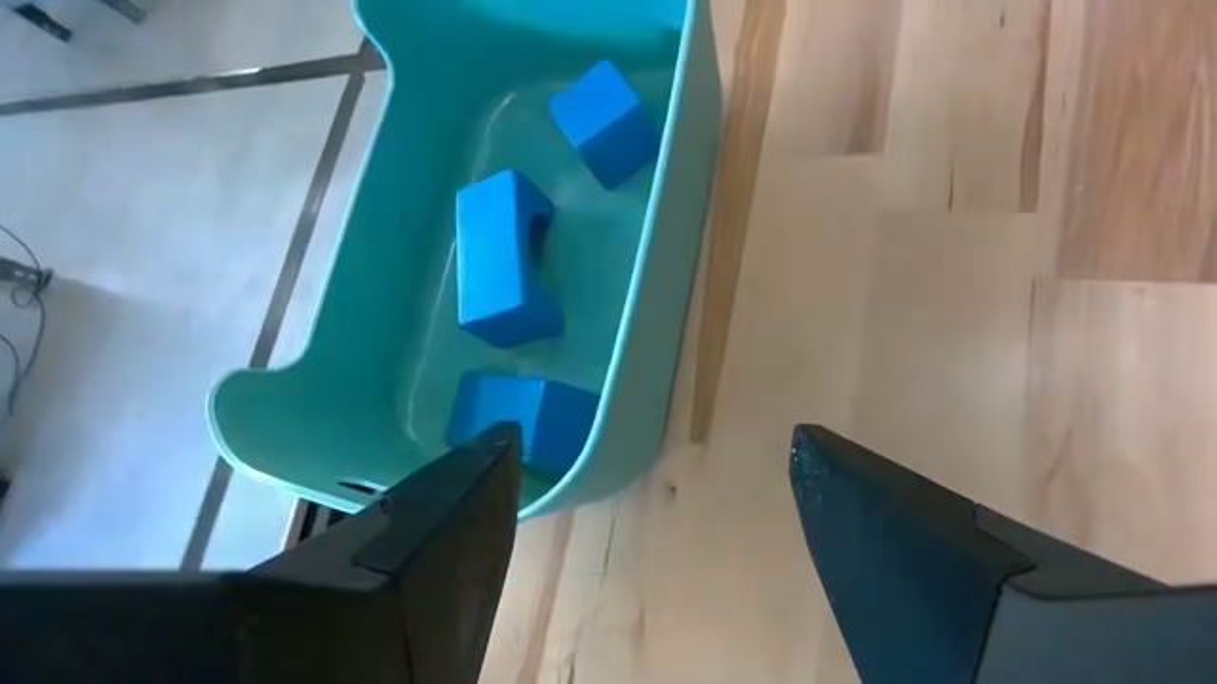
[request] To get rid of the part of the teal bin seen at x=328, y=424 with a single half-width crop, which side should I cut away, right or left?
[reply] left
[request] If this photo were printed on thin paper and viewed from the front, which side would the teal bin seen at x=328, y=424 be on, right or left?
[reply] left
